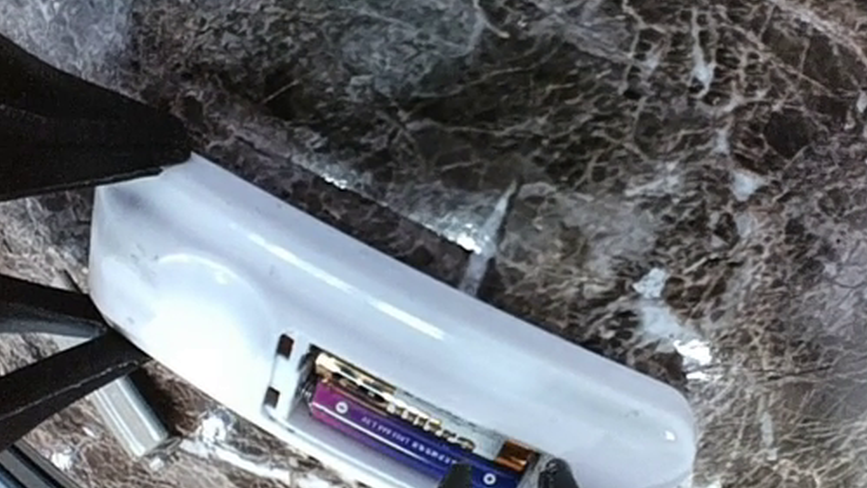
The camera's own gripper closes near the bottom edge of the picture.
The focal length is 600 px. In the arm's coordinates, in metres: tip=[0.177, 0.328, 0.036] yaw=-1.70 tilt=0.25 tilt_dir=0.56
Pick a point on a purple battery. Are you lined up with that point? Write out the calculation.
Purple battery: at (409, 435)
Going straight down, the gripper lands at: (526, 405)
Error right in the picture ≈ -0.020 m
Error up in the picture ≈ 0.004 m
Picture right, in the arm's axes = (cos(yaw), sin(yaw)) = (cos(-1.70), sin(-1.70)) = (-0.129, -0.992)
Picture up, in the arm's axes = (-sin(yaw), cos(yaw)) = (0.992, -0.129)
Move = error right × picture right + error up × picture up = -0.020 × (-0.129, -0.992) + 0.004 × (0.992, -0.129) = (0.007, 0.019) m
Target = tip + move = (0.177, 0.328) + (0.007, 0.019) = (0.184, 0.347) m
Distance to move = √(0.007² + 0.019²) = 0.02025 m
Lined up (within 0.02 m)? 0.02025 ≥ 0.02, so no
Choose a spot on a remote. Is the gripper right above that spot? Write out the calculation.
Remote: at (398, 313)
Going straight down, the gripper lands at: (526, 405)
Error right in the picture ≈ -0.020 m
Error up in the picture ≈ 0.029 m
Picture right, in the arm's axes = (cos(yaw), sin(yaw)) = (cos(-1.70), sin(-1.70)) = (-0.129, -0.992)
Picture up, in the arm's axes = (-sin(yaw), cos(yaw)) = (0.992, -0.129)
Move = error right × picture right + error up × picture up = -0.020 × (-0.129, -0.992) + 0.029 × (0.992, -0.129) = (0.031, 0.016) m
Target = tip + move = (0.177, 0.328) + (0.031, 0.016) = (0.208, 0.344) m
Distance to move = √(0.031² + 0.016²) = 0.035 m
Lined up (within 0.02 m)? 0.035 ≥ 0.02, so no
